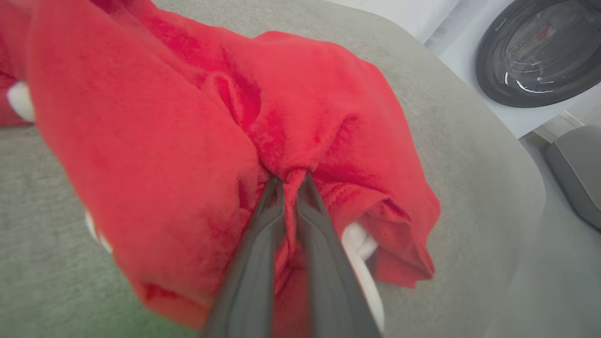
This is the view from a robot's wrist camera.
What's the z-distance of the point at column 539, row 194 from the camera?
32.2 cm
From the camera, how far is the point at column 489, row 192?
24.8 cm
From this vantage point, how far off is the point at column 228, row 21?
20.9 cm
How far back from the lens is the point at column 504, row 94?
101.1 cm
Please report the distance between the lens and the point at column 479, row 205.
22.5 cm
